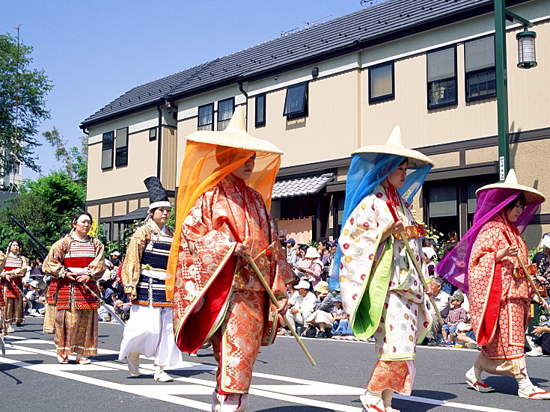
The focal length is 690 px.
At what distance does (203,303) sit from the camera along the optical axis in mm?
4675

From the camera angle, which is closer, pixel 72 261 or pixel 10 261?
pixel 72 261

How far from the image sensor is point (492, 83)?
1639 centimetres

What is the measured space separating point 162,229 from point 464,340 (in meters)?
5.91

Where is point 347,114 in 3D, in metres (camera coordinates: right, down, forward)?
(2.08, -2.62, 19.82)

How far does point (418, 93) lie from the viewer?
18022 millimetres

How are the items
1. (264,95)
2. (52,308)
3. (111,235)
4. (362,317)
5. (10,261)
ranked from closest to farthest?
1. (362,317)
2. (52,308)
3. (10,261)
4. (264,95)
5. (111,235)

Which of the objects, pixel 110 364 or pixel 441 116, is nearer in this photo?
pixel 110 364

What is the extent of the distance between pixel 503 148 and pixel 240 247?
28.5 feet

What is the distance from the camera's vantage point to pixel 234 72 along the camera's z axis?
24.4m

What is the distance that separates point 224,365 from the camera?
15.0 feet

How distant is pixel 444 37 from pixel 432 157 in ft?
10.1

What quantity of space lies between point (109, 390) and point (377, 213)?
3333 millimetres

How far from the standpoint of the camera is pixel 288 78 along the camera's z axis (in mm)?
21921

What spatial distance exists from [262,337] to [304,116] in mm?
16874

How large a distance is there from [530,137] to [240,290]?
1265 centimetres

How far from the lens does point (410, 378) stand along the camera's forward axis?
5.35 m

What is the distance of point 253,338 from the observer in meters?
4.69

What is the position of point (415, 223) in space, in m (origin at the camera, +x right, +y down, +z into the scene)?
(1.20, 0.15, 5.87)

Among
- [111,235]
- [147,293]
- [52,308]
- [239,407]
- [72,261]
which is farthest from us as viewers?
[111,235]

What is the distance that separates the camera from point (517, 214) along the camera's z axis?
7.00 metres

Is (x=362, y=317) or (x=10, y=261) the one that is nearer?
(x=362, y=317)

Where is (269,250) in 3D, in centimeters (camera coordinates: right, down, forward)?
(-4, 31, 486)
